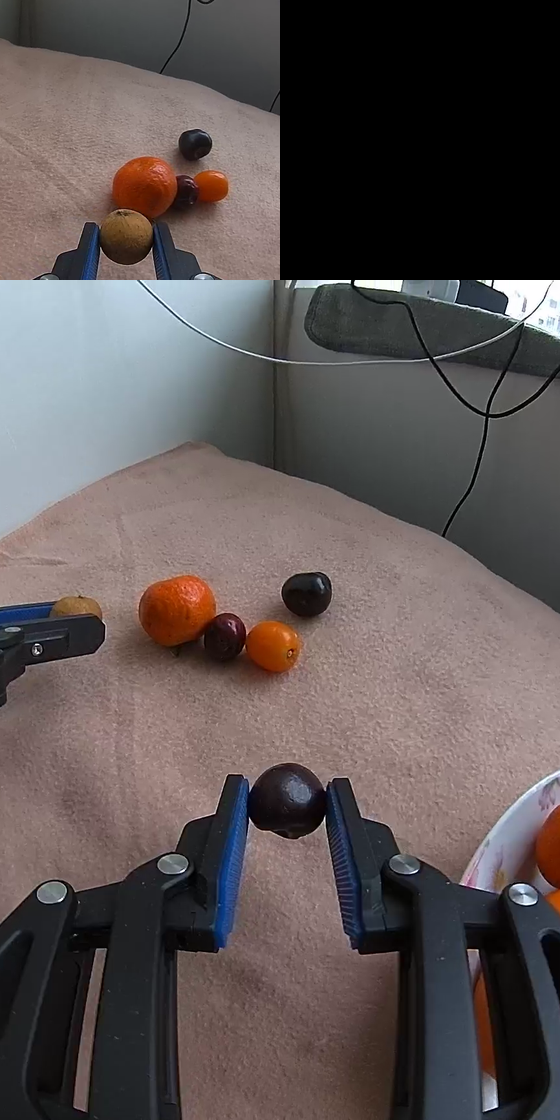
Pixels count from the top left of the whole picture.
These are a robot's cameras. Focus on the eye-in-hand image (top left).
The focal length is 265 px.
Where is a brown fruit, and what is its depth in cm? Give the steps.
Position in the image: (126, 237)
Edge pixels: (126, 209), (126, 265)
Size in pixels = 265 − 209 = 56 px
Real size ≈ 2.5 cm
Distance = focal length × real size / size in pixels = 265 × 2.5 / 56 = 11.8 cm
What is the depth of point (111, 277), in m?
0.140
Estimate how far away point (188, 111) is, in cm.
26.6
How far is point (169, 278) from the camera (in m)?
0.082
